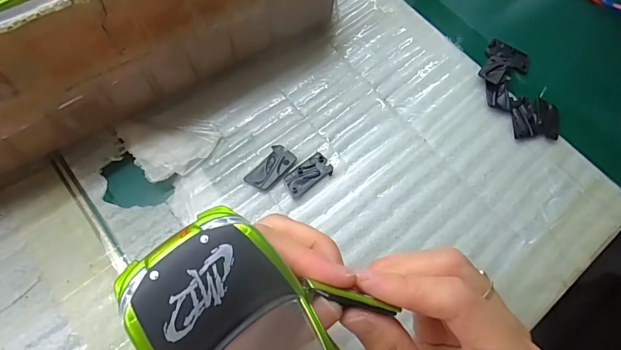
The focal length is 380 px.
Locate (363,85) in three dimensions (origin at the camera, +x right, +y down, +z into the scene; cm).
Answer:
(3.9, -6.6, 28.1)

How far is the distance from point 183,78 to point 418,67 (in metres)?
0.169

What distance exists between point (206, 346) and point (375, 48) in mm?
246

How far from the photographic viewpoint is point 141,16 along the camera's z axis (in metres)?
0.201

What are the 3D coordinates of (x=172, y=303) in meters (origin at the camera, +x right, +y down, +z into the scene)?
(-0.042, 0.039, 0.117)

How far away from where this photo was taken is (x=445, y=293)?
14.0 centimetres

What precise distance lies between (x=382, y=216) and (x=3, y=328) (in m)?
0.225

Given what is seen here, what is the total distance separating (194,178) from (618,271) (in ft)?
3.792

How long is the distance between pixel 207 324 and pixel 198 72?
0.188 meters

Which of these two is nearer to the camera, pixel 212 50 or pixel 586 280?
pixel 212 50

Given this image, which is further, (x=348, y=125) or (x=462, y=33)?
(x=462, y=33)

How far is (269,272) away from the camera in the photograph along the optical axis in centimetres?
12.9

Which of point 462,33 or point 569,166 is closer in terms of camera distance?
point 569,166

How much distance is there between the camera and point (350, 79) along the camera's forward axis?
28.2 cm

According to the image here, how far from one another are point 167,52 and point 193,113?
0.049 meters

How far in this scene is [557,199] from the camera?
0.832 ft

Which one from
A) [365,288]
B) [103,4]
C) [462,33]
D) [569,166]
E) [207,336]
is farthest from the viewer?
[462,33]

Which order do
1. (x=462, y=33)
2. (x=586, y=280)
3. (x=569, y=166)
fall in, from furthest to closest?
(x=586, y=280) > (x=462, y=33) > (x=569, y=166)

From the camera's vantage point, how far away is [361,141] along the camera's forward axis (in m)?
0.264

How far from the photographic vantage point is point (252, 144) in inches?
10.17

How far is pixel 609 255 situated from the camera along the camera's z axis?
1.001 meters

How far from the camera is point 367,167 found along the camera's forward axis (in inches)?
10.11

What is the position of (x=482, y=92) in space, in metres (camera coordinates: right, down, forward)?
(0.125, -0.060, 0.280)
